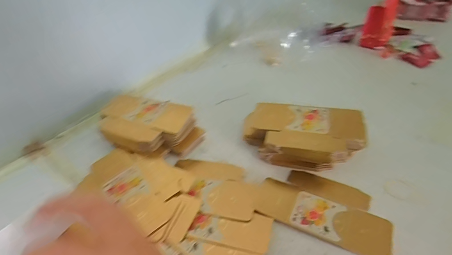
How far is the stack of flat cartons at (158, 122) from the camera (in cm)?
54.2
